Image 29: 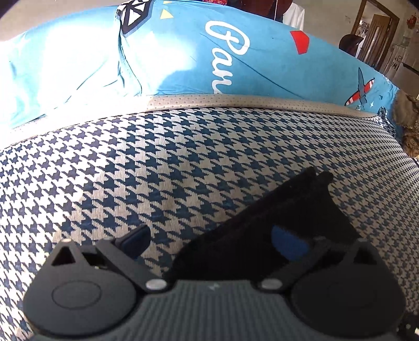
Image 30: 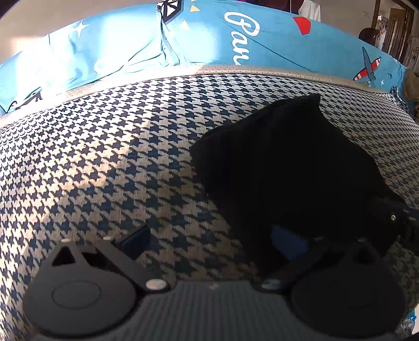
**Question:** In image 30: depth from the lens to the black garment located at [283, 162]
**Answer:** Somewhere near 18.7 cm.

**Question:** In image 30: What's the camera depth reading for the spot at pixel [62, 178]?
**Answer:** Close to 19.4 cm.

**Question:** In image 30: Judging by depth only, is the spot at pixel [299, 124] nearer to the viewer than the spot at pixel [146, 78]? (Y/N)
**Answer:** Y

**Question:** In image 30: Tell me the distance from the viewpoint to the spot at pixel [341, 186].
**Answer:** 17.0 cm, roughly.

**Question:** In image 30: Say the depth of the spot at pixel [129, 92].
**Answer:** It's 30.4 cm away.

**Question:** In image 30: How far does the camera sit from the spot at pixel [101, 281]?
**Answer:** I'd say 5.5 cm.

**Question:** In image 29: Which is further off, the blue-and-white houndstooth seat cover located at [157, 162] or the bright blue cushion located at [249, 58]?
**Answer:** The bright blue cushion, I'd say.

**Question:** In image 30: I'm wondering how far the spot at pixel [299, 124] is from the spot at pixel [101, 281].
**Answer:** About 22.7 cm.

